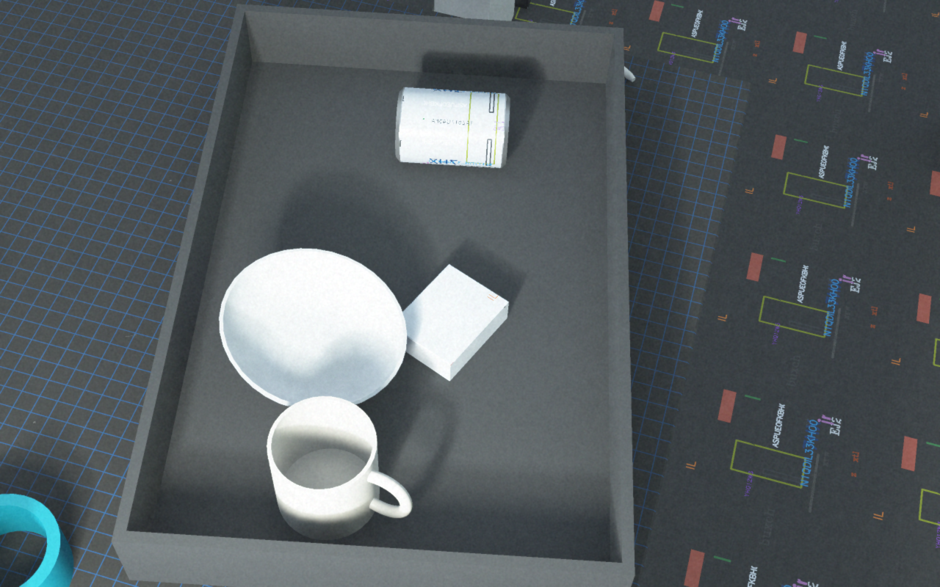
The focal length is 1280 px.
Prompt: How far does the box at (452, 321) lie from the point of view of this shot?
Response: The box at (452, 321) lies at roughly 1.15 m from the camera.

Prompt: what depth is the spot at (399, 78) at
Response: The depth of the spot at (399, 78) is 1.36 m.

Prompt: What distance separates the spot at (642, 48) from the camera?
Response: The range from the camera to the spot at (642, 48) is 2.72 m.

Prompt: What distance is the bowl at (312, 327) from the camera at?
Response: In camera coordinates, the bowl at (312, 327) has a depth of 1.13 m.

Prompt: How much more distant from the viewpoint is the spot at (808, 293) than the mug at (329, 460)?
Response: The spot at (808, 293) is farther from the camera than the mug at (329, 460) by 1.27 m.

